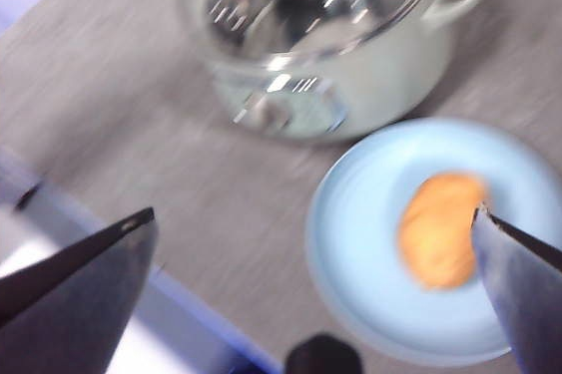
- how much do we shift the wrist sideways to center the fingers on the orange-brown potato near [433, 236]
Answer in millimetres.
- 83 mm to the right.
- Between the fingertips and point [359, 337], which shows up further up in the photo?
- The fingertips.
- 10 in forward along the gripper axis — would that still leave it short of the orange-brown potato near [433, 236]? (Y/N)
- N.
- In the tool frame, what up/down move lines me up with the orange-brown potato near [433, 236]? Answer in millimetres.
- 110 mm down.
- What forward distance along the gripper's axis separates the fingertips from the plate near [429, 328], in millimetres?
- About 144 mm.
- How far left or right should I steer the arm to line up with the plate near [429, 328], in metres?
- 0.084 m to the right.
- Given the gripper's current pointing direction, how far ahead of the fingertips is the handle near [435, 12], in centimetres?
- About 24.8 cm.
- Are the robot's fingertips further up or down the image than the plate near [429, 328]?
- Up.
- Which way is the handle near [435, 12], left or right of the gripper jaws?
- Right.
